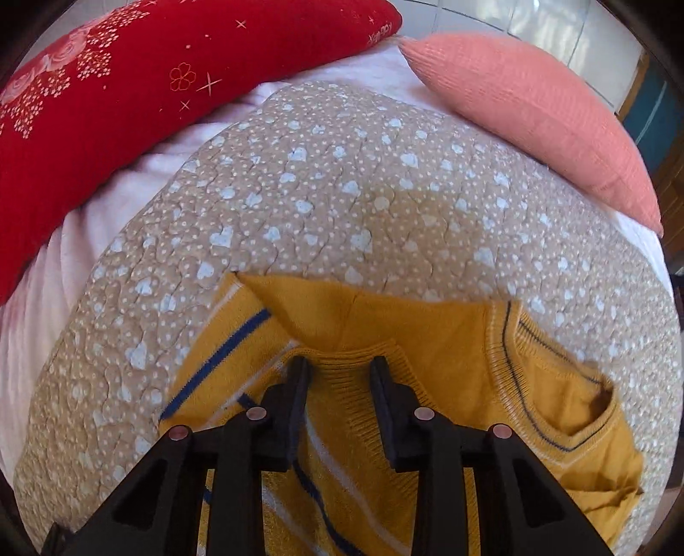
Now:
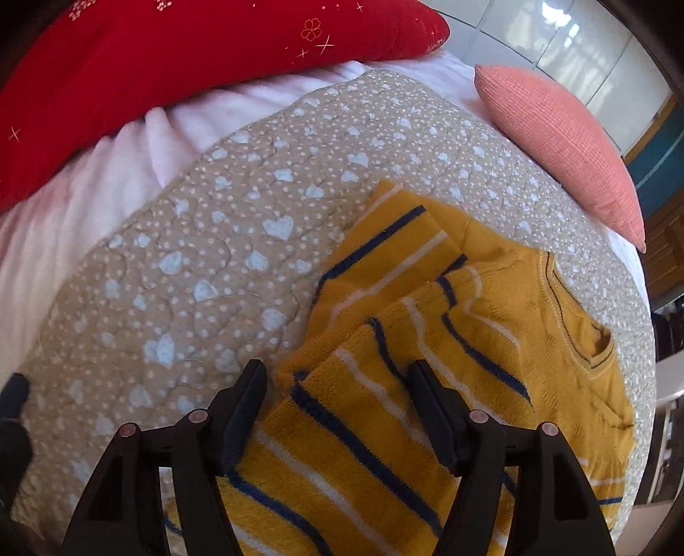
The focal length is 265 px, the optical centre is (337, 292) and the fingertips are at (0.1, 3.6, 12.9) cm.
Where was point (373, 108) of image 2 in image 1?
[260, 147]
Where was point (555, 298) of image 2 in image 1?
[514, 378]
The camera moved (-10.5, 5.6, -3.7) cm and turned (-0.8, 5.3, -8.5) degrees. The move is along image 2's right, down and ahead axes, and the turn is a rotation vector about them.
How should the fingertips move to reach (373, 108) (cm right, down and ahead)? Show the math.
Same point in image 1: (260, 147)
Lens distortion: too large to triangulate
Depth by eye ≈ 23.2 cm
Right of the camera ≈ 3.8 cm
Down from the camera ≈ -19.8 cm
From the fingertips = (right, down, depth) - fingertips = (3.8, -19.8, 23.2) - (0.1, 3.6, 12.9) = (3.7, -23.4, 10.3) cm
Between the fingers? no
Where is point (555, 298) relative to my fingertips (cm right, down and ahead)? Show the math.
Same point in image 1: (514, 378)
Lens distortion: too large to triangulate
Depth by eye ≈ 15.4 cm
Right of the camera ≈ 17.0 cm
Down from the camera ≈ 0.4 cm
From the fingertips = (right, down, depth) - fingertips = (17.0, 0.4, 15.4) - (0.1, 3.6, 12.9) = (16.9, -3.2, 2.5) cm
Between the fingers? no
